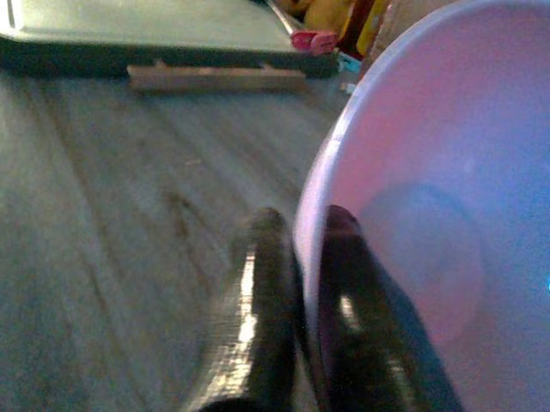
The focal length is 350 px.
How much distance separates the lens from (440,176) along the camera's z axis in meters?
0.131

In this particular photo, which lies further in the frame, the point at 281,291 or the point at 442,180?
the point at 442,180

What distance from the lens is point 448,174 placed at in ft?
0.431

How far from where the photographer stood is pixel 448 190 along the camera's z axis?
5.25 inches

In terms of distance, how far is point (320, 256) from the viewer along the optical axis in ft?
0.219

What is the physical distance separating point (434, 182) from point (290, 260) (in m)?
0.087

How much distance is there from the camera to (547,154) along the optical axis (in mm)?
131

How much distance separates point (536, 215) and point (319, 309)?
118mm

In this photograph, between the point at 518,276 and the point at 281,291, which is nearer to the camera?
the point at 281,291

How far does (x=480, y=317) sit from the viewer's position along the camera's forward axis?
136mm

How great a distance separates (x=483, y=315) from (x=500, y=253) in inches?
1.00

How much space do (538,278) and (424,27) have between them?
0.374ft

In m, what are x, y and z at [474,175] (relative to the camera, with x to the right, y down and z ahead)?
(0.077, -0.010, 0.133)

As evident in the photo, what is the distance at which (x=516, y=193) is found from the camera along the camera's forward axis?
0.134 metres

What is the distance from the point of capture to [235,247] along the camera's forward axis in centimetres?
7.4

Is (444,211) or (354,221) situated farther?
(444,211)

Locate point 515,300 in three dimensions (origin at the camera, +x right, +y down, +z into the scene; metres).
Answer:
(0.094, 0.039, 0.135)

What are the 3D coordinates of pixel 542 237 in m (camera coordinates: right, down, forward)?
(0.102, 0.014, 0.132)

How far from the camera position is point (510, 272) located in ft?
0.446

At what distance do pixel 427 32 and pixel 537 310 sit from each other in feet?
0.386

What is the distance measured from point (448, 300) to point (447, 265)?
1.4 centimetres
